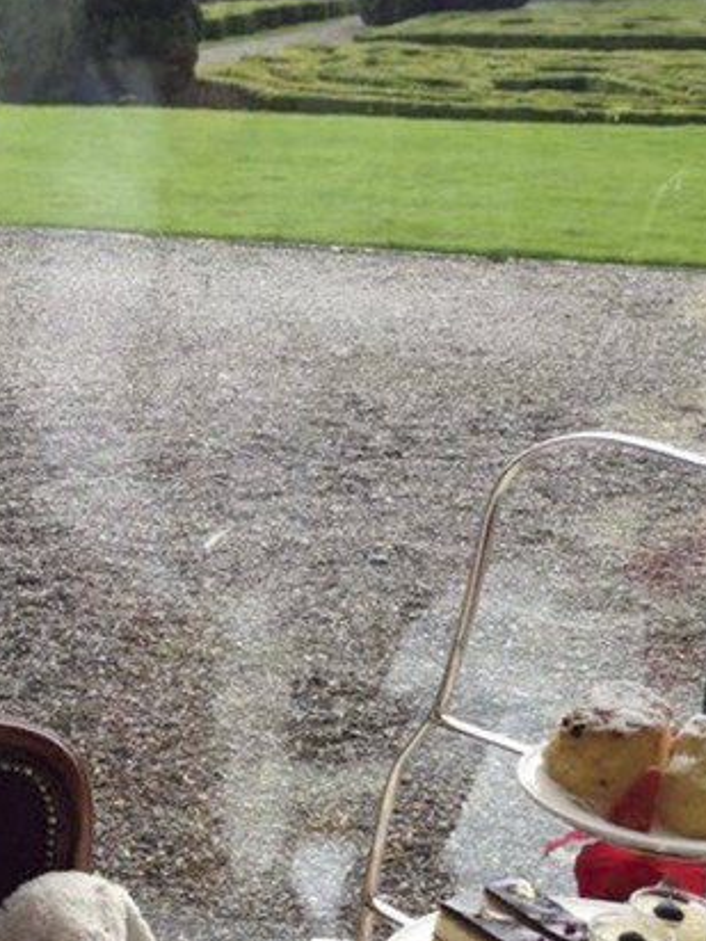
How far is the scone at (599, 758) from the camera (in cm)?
113.8
